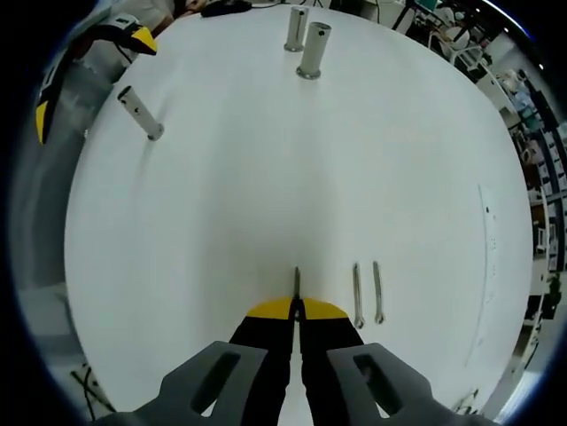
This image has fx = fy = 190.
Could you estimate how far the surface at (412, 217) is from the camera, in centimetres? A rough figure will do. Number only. 14
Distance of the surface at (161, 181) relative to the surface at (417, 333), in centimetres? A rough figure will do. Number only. 27
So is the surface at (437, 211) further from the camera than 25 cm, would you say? no
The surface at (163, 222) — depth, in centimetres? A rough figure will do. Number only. 12
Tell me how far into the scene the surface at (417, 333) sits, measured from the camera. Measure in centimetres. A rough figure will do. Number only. 13
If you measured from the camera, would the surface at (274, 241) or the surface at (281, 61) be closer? surface at (274, 241)
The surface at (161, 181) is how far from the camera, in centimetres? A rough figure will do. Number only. 12
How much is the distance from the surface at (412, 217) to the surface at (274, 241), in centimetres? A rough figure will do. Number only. 12
